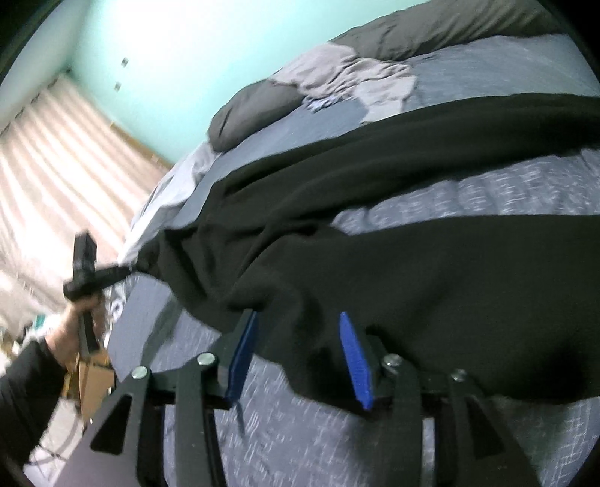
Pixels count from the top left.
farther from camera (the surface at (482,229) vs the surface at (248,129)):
surface at (248,129)
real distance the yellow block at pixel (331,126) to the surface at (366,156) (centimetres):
not visible
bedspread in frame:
yes
